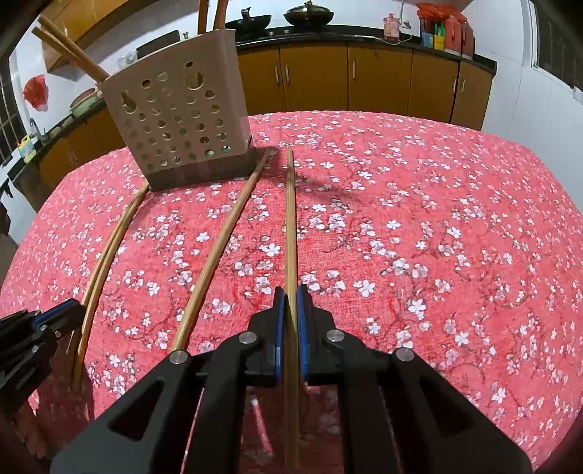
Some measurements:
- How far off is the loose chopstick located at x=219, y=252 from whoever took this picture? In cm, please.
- 15.3 centimetres
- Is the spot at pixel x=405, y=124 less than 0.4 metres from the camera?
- yes
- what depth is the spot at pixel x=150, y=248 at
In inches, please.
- 6.5 inches
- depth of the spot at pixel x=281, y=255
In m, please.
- 0.150 metres
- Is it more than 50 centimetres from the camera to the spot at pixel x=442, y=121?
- yes
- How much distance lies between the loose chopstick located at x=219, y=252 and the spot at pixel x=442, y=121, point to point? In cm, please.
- 174.8 centimetres
